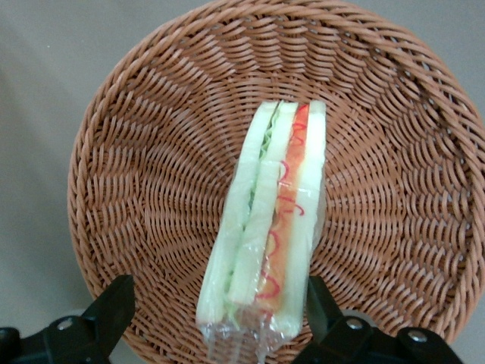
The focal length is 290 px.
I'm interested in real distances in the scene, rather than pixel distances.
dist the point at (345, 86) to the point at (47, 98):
26.0 cm
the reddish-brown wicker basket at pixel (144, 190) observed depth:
25.6 cm
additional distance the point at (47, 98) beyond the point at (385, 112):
6.3 cm
